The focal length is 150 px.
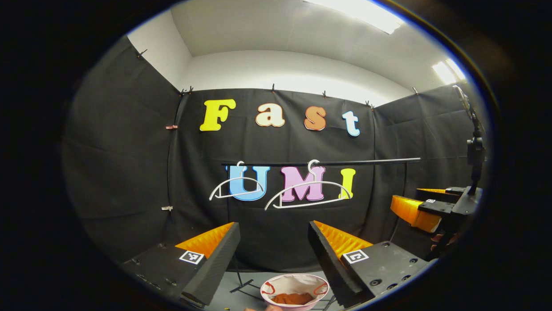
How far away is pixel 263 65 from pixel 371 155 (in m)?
1.901

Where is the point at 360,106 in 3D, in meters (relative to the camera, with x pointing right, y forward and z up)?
(0.914, 1.258, 0.603)

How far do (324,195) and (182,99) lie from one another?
157.5cm

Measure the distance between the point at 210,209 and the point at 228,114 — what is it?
88.1 centimetres

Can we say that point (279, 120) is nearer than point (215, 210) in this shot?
No

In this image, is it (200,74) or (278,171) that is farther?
(200,74)

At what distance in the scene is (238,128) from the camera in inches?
42.74

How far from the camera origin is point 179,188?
2.939 ft

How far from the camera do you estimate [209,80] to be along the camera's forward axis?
156.1 cm

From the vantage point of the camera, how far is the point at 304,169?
103.8 centimetres

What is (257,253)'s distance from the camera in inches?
35.24

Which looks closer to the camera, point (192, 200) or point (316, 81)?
point (192, 200)

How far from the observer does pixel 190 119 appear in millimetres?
1015

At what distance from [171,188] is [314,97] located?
153.4cm

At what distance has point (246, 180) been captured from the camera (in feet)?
3.284

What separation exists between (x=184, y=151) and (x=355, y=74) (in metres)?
2.653

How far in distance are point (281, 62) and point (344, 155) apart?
69.27 inches

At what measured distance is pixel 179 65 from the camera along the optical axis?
1360 mm

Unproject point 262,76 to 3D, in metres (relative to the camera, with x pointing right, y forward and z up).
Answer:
(-0.175, 1.625, 1.196)

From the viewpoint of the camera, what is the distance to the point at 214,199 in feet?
3.114

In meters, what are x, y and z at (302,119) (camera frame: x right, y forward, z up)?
(0.232, 1.172, 0.348)
